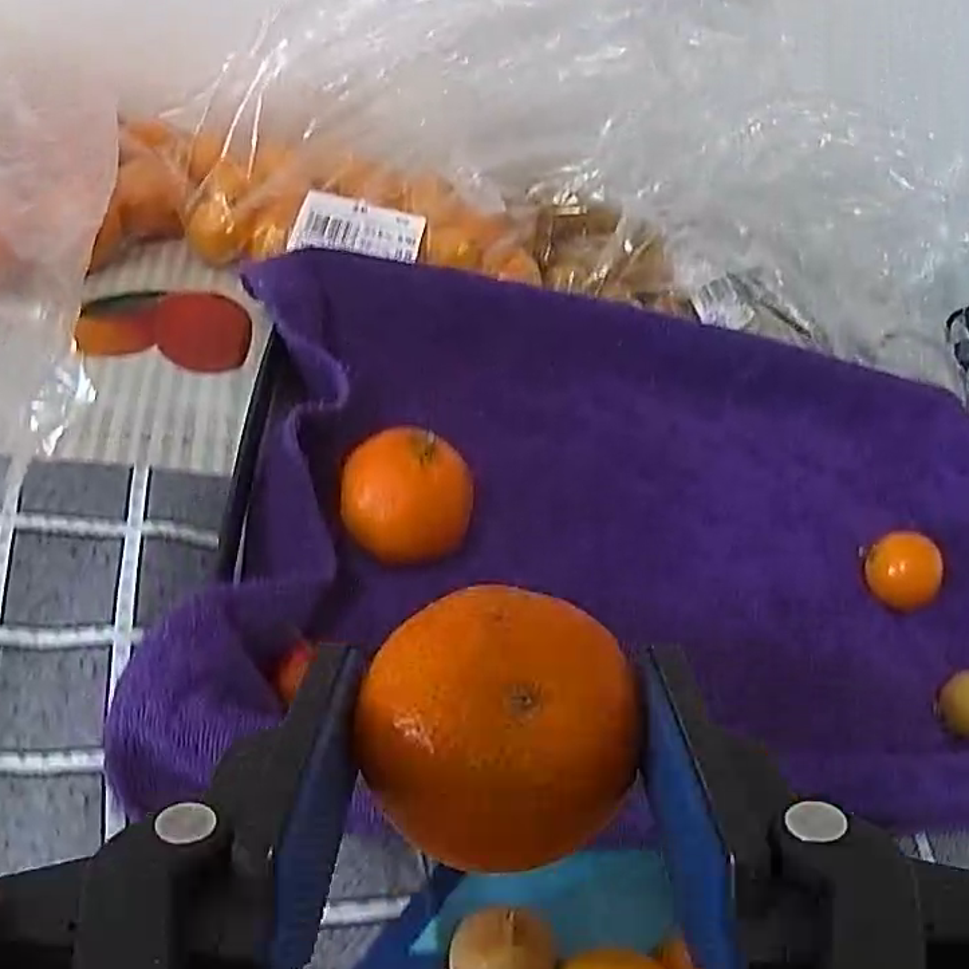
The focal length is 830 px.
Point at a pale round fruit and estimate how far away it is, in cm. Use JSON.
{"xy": [499, 950], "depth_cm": 16.9}
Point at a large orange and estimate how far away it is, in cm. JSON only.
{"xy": [499, 727], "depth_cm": 9.8}
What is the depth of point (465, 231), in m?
0.363
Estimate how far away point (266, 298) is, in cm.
28.1
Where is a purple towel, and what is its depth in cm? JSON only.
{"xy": [678, 477], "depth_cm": 32.7}
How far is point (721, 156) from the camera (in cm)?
40.0
